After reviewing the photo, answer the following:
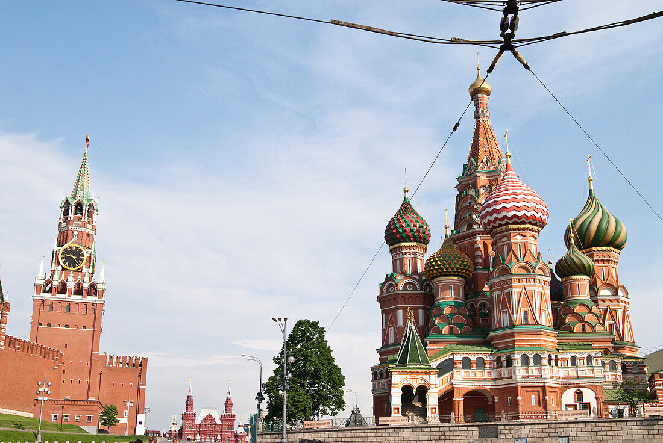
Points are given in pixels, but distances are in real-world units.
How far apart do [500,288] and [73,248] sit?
52.4m

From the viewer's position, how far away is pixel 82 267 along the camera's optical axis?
7431 cm

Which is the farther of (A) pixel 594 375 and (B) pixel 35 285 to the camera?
(B) pixel 35 285

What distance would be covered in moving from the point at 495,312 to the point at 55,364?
43.6 meters

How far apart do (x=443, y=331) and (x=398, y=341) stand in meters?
4.42

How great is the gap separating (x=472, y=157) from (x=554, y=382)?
63.9 feet

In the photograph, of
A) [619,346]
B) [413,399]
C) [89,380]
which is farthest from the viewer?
[89,380]

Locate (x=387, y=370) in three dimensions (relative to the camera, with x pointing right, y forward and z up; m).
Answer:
(3.83, 45.09, -10.25)

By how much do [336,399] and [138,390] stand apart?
41.2 m

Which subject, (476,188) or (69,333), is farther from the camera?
(69,333)

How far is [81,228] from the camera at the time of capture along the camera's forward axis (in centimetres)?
7594

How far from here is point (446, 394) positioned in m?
39.6

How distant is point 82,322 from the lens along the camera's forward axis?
71.2 m

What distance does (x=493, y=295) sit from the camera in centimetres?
4091

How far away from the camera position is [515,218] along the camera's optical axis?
4119cm

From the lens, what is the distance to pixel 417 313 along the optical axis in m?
46.2

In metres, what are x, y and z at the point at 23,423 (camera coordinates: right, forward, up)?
(-22.02, 46.88, -14.45)

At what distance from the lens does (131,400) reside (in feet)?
241

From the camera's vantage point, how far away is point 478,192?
49.1 meters

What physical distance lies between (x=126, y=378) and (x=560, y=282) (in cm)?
4966

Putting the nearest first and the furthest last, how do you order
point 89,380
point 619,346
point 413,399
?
point 413,399 → point 619,346 → point 89,380

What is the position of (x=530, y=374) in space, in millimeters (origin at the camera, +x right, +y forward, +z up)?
(11501, 38000, -8883)

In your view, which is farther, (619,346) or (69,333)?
(69,333)
